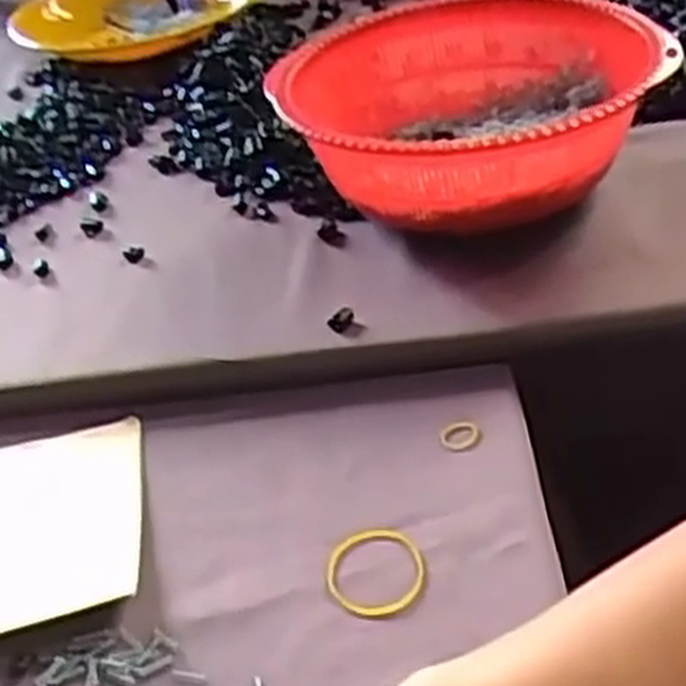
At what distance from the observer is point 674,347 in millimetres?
597

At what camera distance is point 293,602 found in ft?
1.56

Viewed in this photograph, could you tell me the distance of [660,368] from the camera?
59.7 centimetres

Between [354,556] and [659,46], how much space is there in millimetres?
373

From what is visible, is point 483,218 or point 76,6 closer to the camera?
point 483,218

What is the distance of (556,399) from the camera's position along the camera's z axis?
0.60 metres

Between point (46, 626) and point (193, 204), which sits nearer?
point (46, 626)

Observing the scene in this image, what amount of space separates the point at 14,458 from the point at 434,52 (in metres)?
0.42

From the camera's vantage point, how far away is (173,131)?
843 mm

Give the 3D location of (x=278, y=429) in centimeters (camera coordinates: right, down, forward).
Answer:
(-3.5, 4.7, 58.0)

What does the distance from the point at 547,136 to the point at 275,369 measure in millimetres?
194

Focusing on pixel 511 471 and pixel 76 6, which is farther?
pixel 76 6

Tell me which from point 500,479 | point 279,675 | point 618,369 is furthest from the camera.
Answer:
point 618,369

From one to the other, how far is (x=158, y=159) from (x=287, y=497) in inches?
14.38

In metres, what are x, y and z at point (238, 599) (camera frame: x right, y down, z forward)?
(-0.048, 0.117, 0.487)

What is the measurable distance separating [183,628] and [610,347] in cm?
27.8

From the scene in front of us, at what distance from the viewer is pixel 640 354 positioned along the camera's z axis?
596 millimetres

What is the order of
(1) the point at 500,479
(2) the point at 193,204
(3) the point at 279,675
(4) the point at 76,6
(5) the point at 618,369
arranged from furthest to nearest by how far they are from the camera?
(4) the point at 76,6, (2) the point at 193,204, (5) the point at 618,369, (1) the point at 500,479, (3) the point at 279,675

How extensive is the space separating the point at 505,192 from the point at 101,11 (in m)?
0.52

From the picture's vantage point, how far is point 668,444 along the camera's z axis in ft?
2.01

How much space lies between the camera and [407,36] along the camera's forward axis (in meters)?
0.75

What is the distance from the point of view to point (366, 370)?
0.60 meters

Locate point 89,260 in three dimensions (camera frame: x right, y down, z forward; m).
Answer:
(-0.167, -0.054, 0.709)
